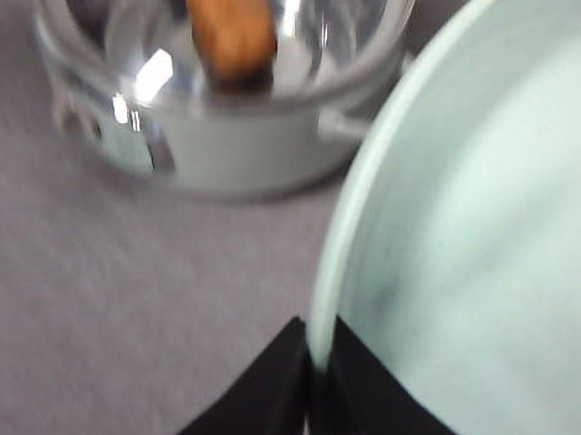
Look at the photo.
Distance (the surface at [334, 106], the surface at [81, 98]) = 14.6 cm
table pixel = [54, 303]
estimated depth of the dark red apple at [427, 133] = no dark red apple in view
